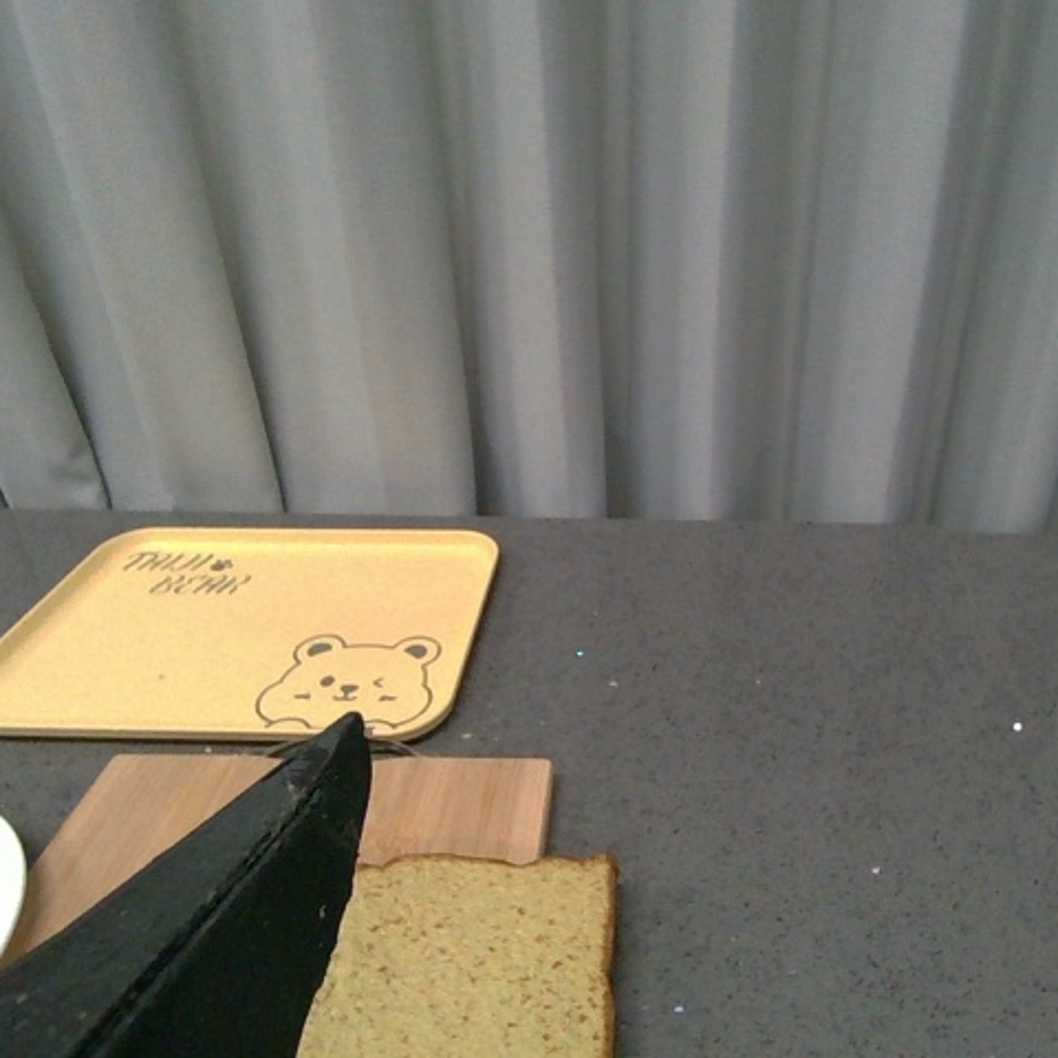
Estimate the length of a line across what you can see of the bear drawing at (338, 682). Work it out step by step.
Physical size ≈ 9.4 cm
Edge pixels: (276, 682), (426, 682)
Size in pixels = 426 - 276 = 150 px
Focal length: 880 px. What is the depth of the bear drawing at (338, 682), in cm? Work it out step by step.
Depth = focal length * physical size / size in pixels = 880 * 9.4 / 150 = 55.1 cm
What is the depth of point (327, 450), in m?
0.718
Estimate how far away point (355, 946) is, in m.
0.359
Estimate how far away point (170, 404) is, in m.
0.682
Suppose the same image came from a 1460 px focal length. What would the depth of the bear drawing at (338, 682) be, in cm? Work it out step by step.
Depth = focal length * physical size / size in pixels = 1460 * 9.4 / 150 = 91.5 cm
